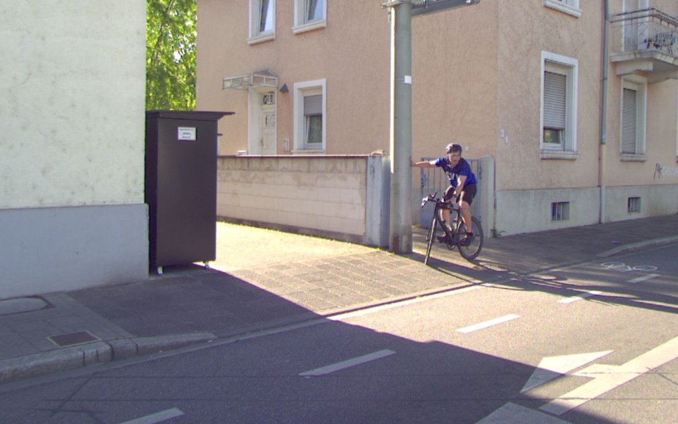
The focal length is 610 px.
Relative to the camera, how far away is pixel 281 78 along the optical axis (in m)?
17.0

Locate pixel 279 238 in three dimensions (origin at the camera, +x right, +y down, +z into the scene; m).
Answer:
(-1.05, 0.44, 10.53)

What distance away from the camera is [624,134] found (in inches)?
646

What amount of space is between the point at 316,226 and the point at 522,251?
3.57 metres

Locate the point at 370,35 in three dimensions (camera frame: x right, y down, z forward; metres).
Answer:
(0.75, -4.12, 14.56)

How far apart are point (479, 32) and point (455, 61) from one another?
76 centimetres

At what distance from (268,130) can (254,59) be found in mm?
2098

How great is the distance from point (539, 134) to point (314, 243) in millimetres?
6161

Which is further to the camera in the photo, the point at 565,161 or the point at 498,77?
the point at 565,161

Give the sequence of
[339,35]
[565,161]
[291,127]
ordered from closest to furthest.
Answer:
[565,161]
[339,35]
[291,127]

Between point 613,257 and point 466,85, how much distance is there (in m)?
4.32

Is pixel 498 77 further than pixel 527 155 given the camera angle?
No

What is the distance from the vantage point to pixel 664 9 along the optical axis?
17.9m

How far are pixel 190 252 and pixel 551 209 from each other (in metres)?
8.98

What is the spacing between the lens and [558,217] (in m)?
14.2

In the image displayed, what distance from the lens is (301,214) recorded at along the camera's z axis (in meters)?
11.5

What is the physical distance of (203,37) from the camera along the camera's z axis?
20.1m

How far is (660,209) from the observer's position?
18316mm

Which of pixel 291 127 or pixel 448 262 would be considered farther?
pixel 291 127

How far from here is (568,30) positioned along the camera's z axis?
46.1 ft

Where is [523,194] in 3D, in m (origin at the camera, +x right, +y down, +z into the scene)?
(3.82, -0.36, 12.94)

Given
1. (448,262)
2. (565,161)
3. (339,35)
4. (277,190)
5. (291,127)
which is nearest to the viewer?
(448,262)

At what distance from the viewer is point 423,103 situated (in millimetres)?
13572
